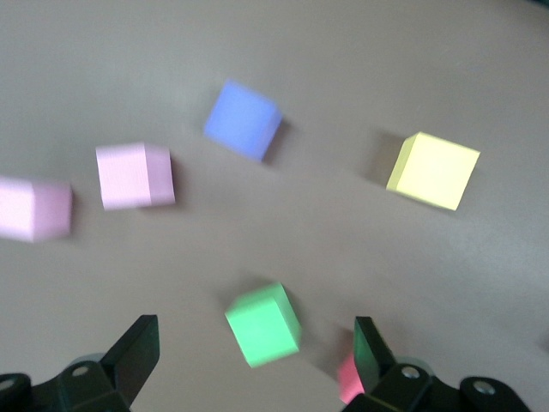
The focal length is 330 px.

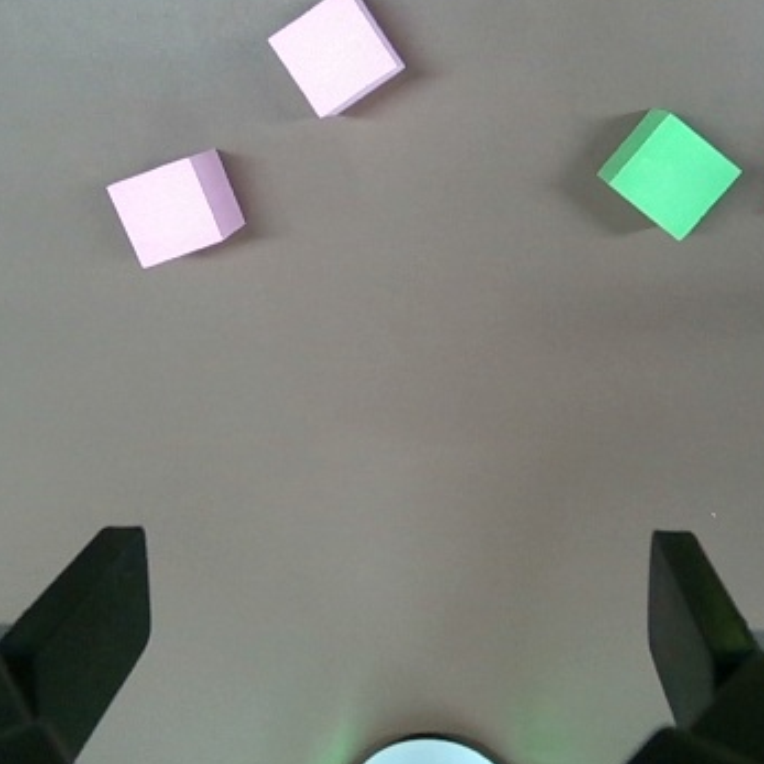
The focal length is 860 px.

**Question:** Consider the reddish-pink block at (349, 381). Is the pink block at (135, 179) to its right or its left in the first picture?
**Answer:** left

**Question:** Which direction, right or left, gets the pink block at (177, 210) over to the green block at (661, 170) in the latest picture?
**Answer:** right

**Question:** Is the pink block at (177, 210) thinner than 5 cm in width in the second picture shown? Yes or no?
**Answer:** no

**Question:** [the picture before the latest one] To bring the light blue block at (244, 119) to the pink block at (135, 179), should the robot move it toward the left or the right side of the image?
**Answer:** left

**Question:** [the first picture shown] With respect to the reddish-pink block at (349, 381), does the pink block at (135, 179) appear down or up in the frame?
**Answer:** up

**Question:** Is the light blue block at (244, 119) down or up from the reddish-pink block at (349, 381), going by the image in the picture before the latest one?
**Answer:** up

